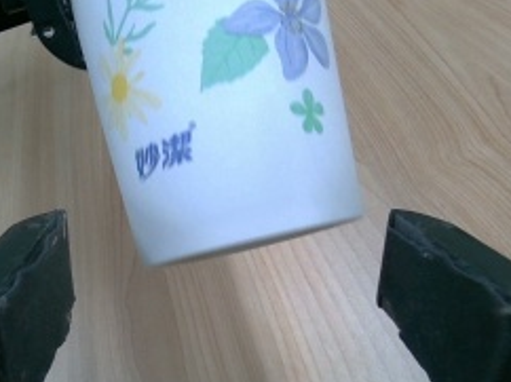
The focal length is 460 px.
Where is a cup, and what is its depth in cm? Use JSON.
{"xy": [218, 110], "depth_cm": 8.8}
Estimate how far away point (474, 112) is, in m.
0.256
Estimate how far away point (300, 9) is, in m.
0.095
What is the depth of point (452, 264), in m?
0.075
